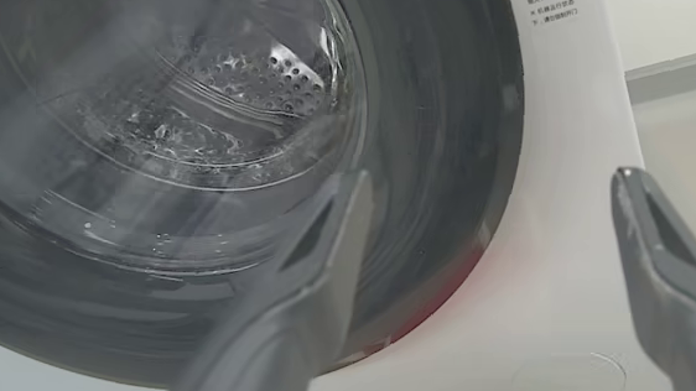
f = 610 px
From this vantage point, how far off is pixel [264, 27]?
17.4 in
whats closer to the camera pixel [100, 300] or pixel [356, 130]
pixel [356, 130]
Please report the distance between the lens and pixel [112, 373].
21.3 in
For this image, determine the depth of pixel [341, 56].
16.5 in
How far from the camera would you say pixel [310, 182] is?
18.7 in
